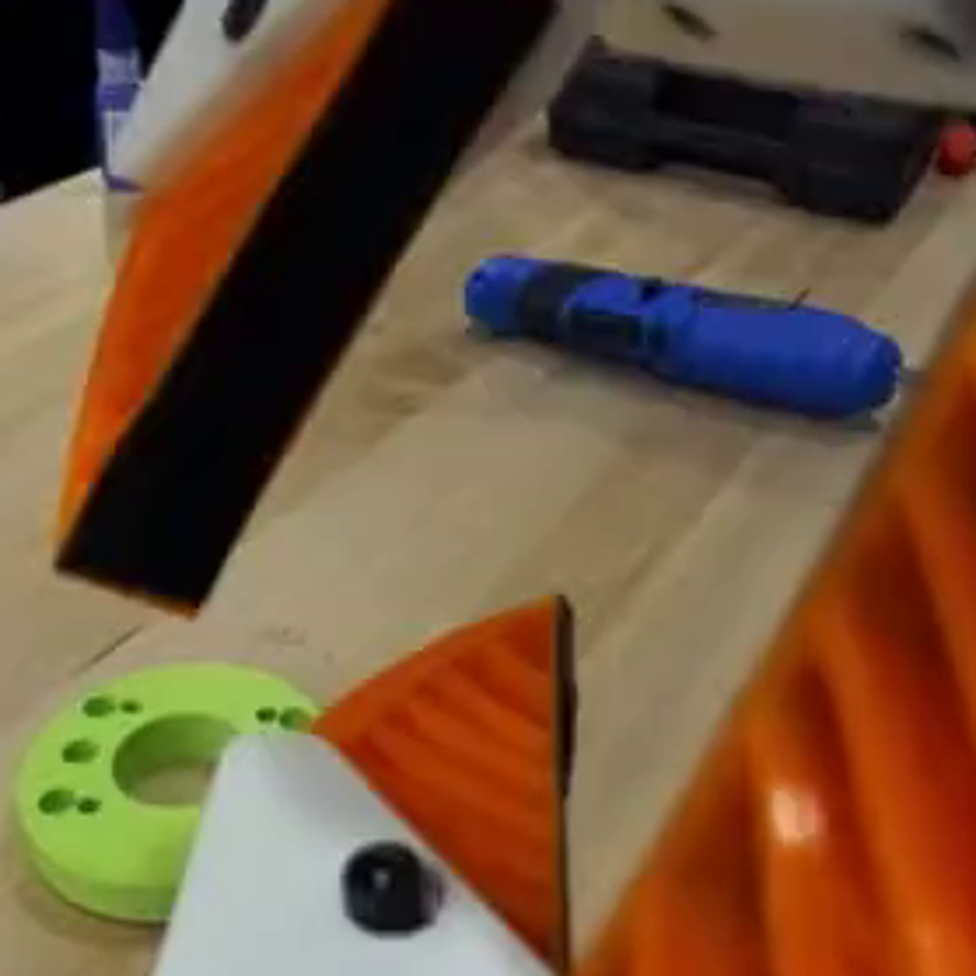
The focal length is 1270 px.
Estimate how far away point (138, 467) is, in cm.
14.6
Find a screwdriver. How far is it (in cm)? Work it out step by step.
Pixel: (690, 330)
Edges: (468, 293), (897, 378)
Apparent size = √((897 - 468)² + (378 - 293)²) = 437 px
Real size ≈ 20.5 cm
Depth = focal length × real size / apparent size = 1270 × 20.5 / 437 = 59.6 cm
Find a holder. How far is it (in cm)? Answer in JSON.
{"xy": [89, 841], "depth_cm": 34.1}
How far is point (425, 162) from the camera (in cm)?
14.4
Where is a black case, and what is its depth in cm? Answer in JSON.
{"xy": [757, 124], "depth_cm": 78.2}
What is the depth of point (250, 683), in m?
0.393
